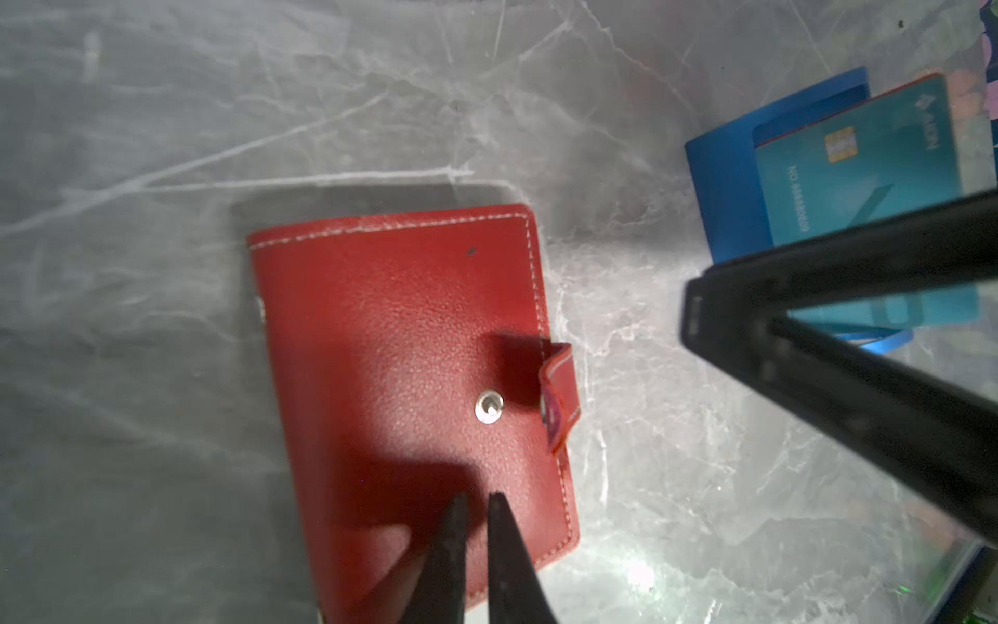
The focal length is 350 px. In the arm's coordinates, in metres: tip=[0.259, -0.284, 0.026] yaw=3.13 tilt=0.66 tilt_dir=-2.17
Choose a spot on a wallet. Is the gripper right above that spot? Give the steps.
Wallet: at (410, 347)
Spot straight below the gripper: (478, 515)
Error right in the picture ≈ -0.019 m
Error up in the picture ≈ 0.043 m
Picture right, in the arm's axes = (cos(yaw), sin(yaw)) = (cos(3.13), sin(3.13)) = (-1.000, 0.012)
Picture up, in the arm's axes = (-sin(yaw), cos(yaw)) = (-0.012, -1.000)
Move = error right · picture right + error up · picture up = -0.019 · (-1.000, 0.012) + 0.043 · (-0.012, -1.000) = (0.018, -0.043) m
Goal = tip + move = (0.259, -0.284) + (0.018, -0.043) = (0.277, -0.327) m
Length of the move = √(0.018² + (-0.043)²) = 0.047 m
Lined up (within 0.02 m)? 0.047 ≥ 0.02, so no
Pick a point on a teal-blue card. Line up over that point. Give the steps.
Teal-blue card: at (868, 165)
Spot straight below the gripper: (478, 515)
Error right in the picture ≈ 0.151 m
Error up in the picture ≈ 0.106 m
Picture right, in the arm's axes = (cos(yaw), sin(yaw)) = (cos(3.13), sin(3.13)) = (-1.000, 0.012)
Picture up, in the arm's axes = (-sin(yaw), cos(yaw)) = (-0.012, -1.000)
Move = error right · picture right + error up · picture up = 0.151 · (-1.000, 0.012) + 0.106 · (-0.012, -1.000) = (-0.152, -0.104) m
Goal = tip + move = (0.259, -0.284) + (-0.152, -0.104) = (0.107, -0.388) m
Length of the move = √((-0.152)² + (-0.104)²) = 0.184 m
Lined up already (within 0.02 m)? 0.184 ≥ 0.02, so no
